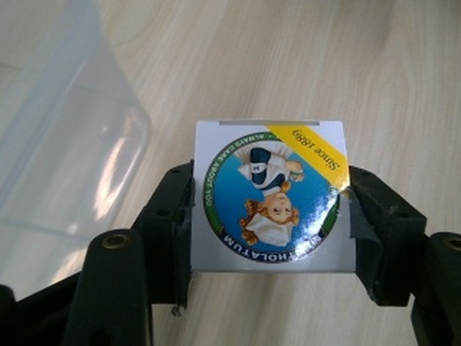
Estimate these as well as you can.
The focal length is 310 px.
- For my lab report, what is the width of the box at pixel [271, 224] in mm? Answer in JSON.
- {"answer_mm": 38}
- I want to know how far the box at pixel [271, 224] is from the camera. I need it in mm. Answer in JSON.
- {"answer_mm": 77}
